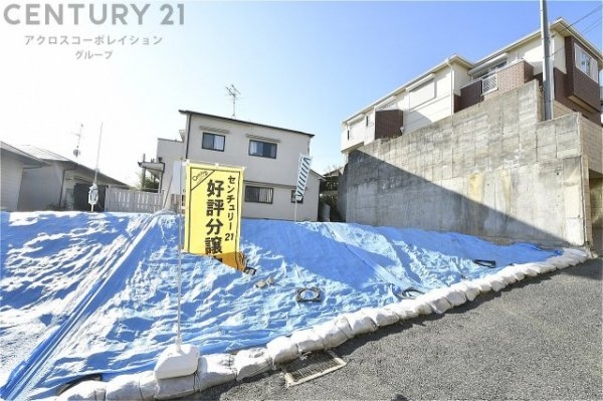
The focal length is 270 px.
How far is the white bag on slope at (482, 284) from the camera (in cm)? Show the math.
Opposite edges: (471, 284), (491, 284)
Actual span ≈ 31.2 cm
Span in the image = 491 - 471 = 20 px
Depth = focal length · actual span / span in the image = 270 · 31.2 / 20 = 421.2 cm
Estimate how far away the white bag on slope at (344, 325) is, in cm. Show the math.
Opposite edges: (339, 316), (349, 338)
Actual span ≈ 28.5 cm
Span in the image = √((349 - 339)² + (338 - 316)²) = 24 px
Depth = focal length · actual span / span in the image = 270 · 28.5 / 24 = 320.6 cm
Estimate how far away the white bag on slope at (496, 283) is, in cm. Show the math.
Opposite edges: (483, 285), (505, 285)
Actual span ≈ 35.9 cm
Span in the image = 505 - 483 = 22 px
Depth = focal length · actual span / span in the image = 270 · 35.9 / 22 = 440.6 cm
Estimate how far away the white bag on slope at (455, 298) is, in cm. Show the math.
Opposite edges: (444, 296), (466, 296)
Actual span ≈ 31.0 cm
Span in the image = 466 - 444 = 22 px
Depth = focal length · actual span / span in the image = 270 · 31.0 / 22 = 380.5 cm
